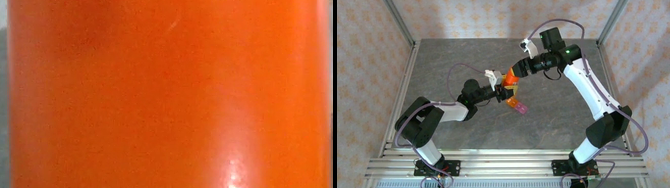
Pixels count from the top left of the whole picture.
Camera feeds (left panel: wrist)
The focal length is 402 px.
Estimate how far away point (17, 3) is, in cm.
5.6
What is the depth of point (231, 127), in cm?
5.0
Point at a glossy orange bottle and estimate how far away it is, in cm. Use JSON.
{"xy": [168, 95], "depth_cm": 4.8}
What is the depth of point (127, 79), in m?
0.048
